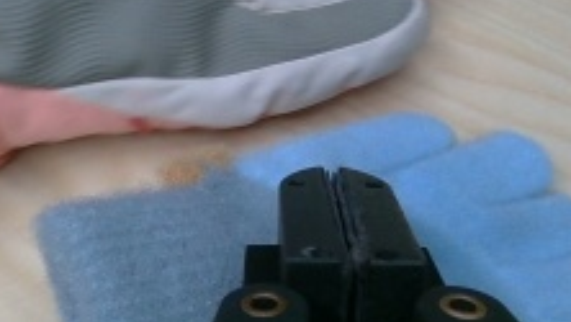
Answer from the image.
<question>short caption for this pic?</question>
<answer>Closed black gripper over a blue glove</answer>
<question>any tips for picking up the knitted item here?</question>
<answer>Open the jaws first, then pinch a fold of the soft fabric and lift gently so the fibres don't snag.</answer>
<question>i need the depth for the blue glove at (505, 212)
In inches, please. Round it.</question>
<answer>5 inches</answer>
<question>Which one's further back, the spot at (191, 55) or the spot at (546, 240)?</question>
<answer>the spot at (191, 55)</answer>
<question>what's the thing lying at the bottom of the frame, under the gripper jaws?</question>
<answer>It's a fuzzy blue knit glove.</answer>
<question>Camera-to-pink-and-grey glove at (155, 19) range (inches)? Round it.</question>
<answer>6 inches</answer>
